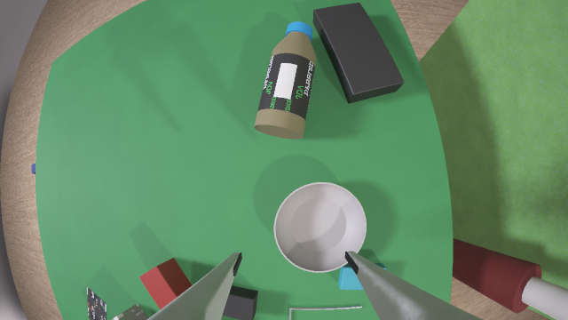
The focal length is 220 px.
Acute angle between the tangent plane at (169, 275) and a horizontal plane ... 90 degrees
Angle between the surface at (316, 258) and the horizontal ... 44 degrees
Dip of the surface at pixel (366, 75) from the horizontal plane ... 0 degrees
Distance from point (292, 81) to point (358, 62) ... 8.1 cm
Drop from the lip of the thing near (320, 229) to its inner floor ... 2.3 cm
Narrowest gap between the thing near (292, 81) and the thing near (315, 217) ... 4.5 cm
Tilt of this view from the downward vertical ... 8 degrees
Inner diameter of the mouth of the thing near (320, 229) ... 8.6 cm
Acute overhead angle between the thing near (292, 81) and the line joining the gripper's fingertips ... 79 degrees
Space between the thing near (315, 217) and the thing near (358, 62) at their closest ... 9.1 cm
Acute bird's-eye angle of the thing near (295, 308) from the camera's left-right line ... 0 degrees
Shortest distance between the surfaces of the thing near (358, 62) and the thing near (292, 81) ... 1.2 cm
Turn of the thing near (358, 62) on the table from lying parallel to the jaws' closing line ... 73 degrees
